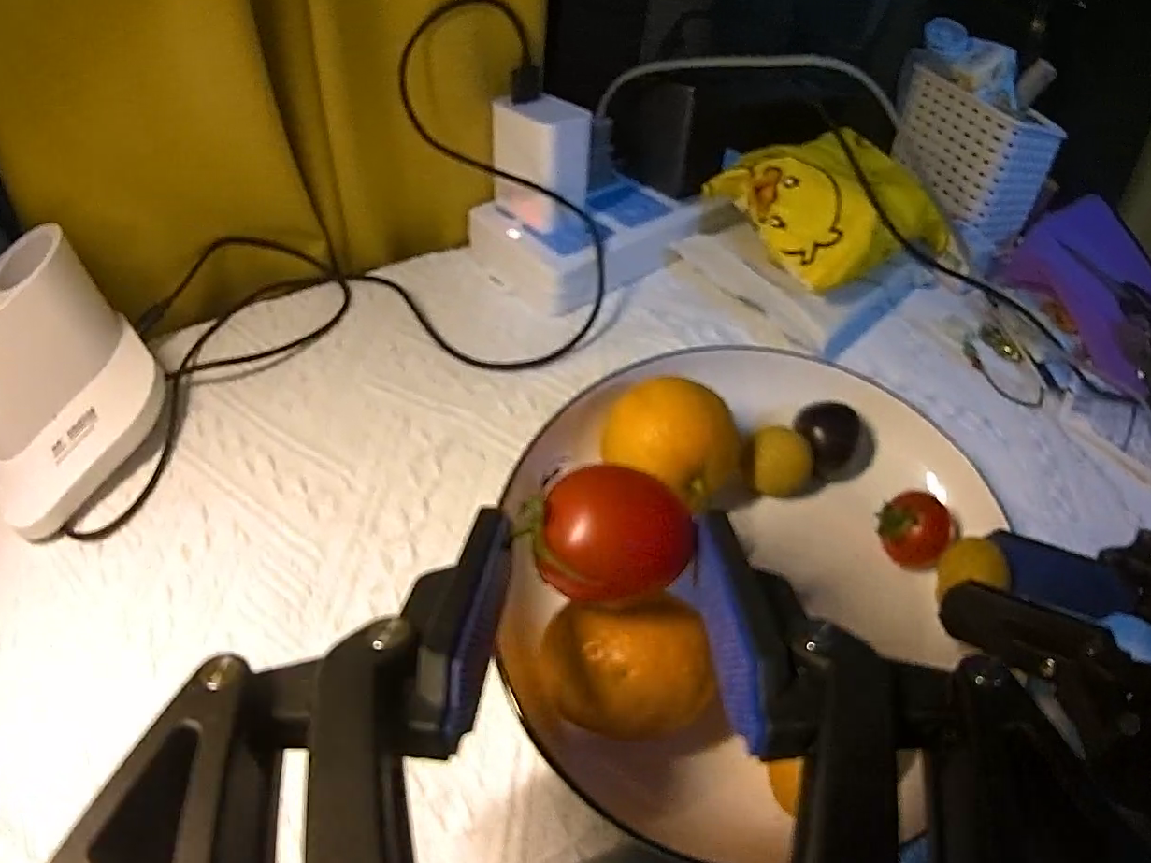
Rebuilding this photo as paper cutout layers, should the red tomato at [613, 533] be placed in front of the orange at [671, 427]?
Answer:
yes
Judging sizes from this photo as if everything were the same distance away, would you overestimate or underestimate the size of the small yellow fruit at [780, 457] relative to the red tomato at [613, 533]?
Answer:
underestimate
